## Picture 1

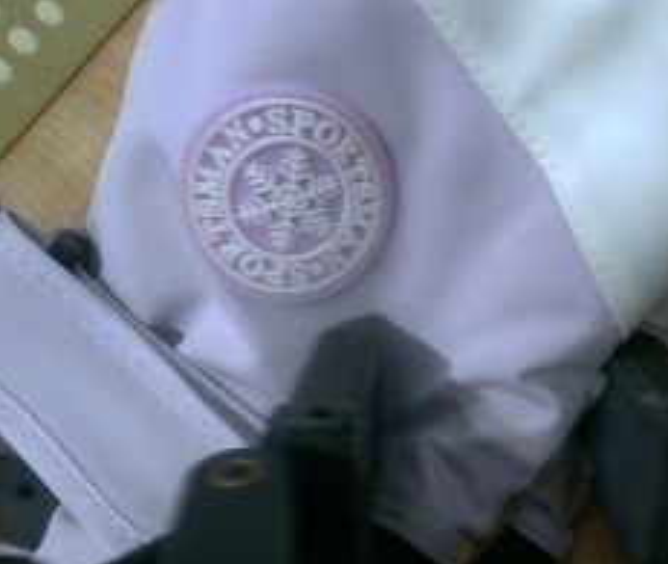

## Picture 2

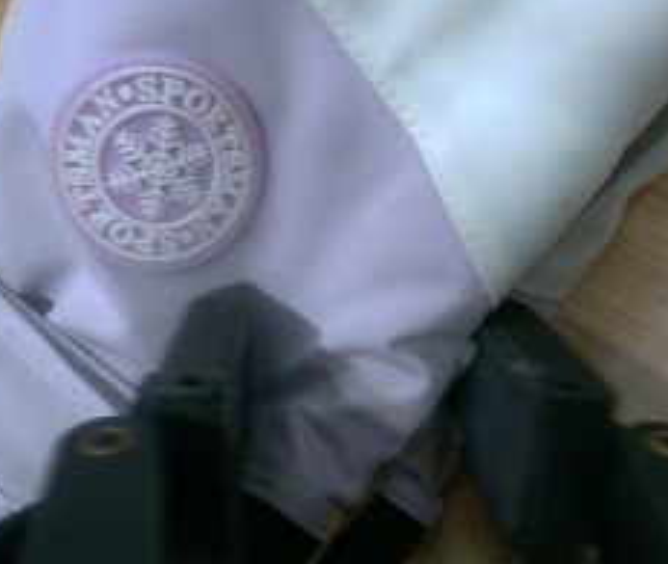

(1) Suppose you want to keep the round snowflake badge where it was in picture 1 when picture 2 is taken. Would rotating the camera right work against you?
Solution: yes
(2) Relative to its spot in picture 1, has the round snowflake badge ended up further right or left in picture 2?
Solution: left
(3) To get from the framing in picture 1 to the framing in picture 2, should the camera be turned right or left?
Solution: right
